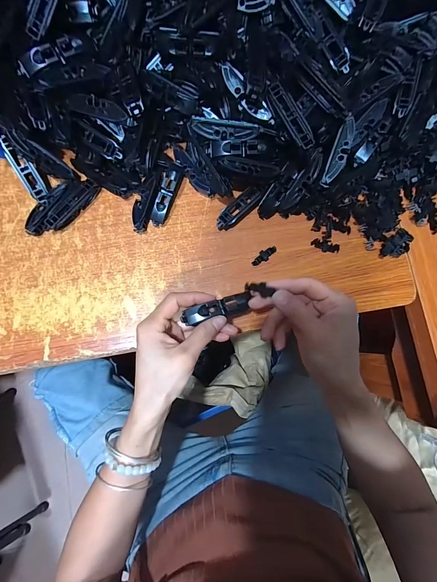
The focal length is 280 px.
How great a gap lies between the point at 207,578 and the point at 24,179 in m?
0.46

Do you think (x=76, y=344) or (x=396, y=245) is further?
(x=396, y=245)

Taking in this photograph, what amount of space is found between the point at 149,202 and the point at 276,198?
15.3 centimetres

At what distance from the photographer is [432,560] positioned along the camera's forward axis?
0.24 metres

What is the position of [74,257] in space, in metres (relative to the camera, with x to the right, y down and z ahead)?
(-0.174, -0.039, 0.336)

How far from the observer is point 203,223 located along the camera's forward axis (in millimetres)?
354

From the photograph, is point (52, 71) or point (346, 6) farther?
point (346, 6)

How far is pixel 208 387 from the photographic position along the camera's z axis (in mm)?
578

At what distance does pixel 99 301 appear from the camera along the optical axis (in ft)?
1.08

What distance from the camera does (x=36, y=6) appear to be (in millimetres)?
279

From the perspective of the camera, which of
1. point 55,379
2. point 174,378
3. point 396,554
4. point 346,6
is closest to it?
point 174,378

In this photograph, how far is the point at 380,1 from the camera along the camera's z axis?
1.032 ft

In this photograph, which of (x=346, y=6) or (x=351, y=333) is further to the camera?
(x=346, y=6)

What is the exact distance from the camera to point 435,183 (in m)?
0.36

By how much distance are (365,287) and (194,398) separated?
416 millimetres

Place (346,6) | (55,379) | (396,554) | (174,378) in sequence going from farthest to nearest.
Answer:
(55,379), (346,6), (396,554), (174,378)

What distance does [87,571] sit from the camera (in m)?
0.25

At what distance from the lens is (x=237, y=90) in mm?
310

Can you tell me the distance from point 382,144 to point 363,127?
0.154 feet

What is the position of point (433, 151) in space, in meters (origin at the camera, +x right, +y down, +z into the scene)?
(0.261, -0.168, 0.342)

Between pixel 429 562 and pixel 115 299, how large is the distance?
0.40 m

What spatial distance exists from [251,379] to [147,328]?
44.3cm

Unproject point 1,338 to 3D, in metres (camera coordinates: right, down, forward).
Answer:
(-0.246, 0.054, 0.314)
